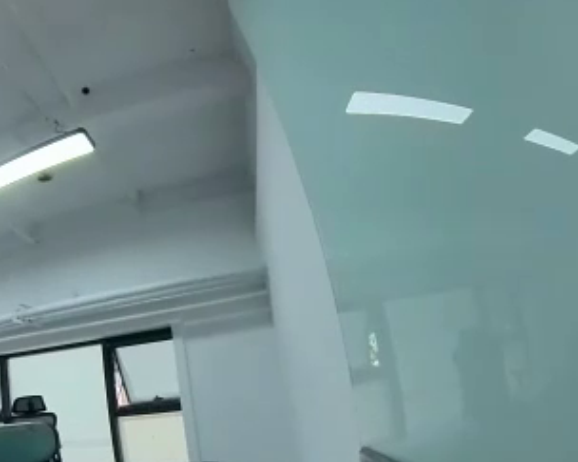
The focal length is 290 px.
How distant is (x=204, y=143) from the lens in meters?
2.675

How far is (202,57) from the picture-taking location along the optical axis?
2.056 meters

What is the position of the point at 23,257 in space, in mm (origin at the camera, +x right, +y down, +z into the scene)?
(-2914, 93, 2374)

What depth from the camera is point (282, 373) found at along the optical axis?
7.889 feet

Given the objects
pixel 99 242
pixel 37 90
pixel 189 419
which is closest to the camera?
pixel 37 90

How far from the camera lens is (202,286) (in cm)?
240.4

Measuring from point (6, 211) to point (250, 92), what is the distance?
105.77 inches

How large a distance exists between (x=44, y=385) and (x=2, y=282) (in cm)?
133.8

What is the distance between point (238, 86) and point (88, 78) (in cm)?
110.7

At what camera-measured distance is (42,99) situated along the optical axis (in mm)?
1667

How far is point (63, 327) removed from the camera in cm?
223.5

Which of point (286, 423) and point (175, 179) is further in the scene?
point (175, 179)

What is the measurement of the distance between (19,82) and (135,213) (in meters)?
1.654

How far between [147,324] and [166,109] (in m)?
1.948

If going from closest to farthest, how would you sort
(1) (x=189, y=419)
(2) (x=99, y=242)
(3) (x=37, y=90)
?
1. (3) (x=37, y=90)
2. (1) (x=189, y=419)
3. (2) (x=99, y=242)

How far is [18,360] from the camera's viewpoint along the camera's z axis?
2.168 meters

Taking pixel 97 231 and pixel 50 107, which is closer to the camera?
pixel 50 107

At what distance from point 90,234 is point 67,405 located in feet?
6.457

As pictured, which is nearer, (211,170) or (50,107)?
(50,107)

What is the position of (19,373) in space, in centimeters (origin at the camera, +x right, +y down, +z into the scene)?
(-312.3, 150.5, 210.0)

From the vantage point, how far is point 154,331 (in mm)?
2626

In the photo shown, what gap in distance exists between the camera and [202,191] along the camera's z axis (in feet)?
9.944

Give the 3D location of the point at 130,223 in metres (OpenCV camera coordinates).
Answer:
(-1.616, -0.154, 2.745)
